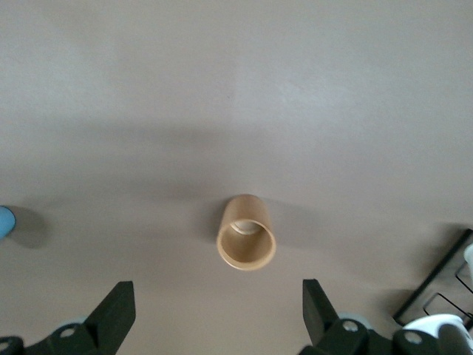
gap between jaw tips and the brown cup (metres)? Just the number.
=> 0.335
